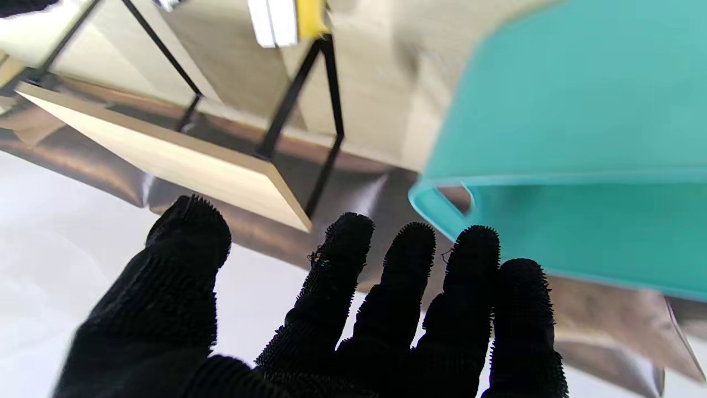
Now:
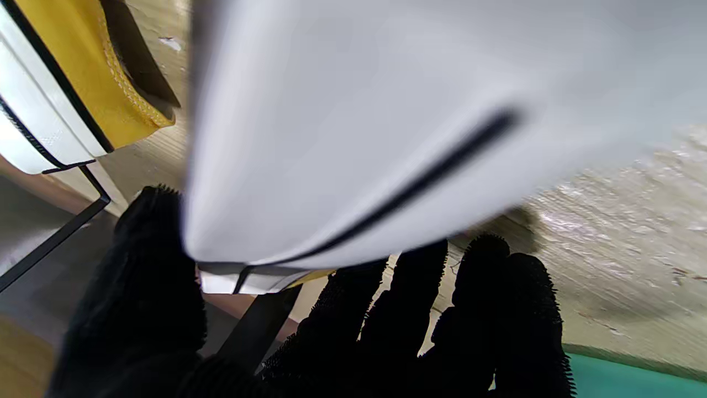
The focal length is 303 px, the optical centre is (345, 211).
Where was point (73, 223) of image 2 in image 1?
[188, 114]
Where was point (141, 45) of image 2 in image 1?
out of view
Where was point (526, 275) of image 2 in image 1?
on the gripper
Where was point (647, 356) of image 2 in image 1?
out of view
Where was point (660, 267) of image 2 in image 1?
out of view
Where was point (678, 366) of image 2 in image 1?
out of view
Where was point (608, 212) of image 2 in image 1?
out of view
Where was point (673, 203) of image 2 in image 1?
out of view
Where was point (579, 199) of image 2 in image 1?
out of view
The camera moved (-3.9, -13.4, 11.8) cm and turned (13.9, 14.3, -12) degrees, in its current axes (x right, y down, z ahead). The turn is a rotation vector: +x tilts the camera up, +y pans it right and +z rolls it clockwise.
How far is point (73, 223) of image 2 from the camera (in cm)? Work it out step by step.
In image 1: (188, 114)
Lens distortion: small
Without the rotation = (188, 114) rotated by (-13.9, -14.3, 12) degrees = (111, 140)
Parallax in y = 140 - 223 = -83 px
Pixels from centre = 140 - 211 = -71 px
Depth = (focal length * move down - pixels from centre * move ahead) / parallax = (303 * (-13.4) - (-71) * 11.8) / (-83) = (-4060.2 - (-837.8)) / (-83) = -3222.4 / (-83) = 38.8 cm
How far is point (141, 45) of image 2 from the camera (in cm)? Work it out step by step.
In image 1: out of view, so can't triangulate
Depth: about 13.4 cm
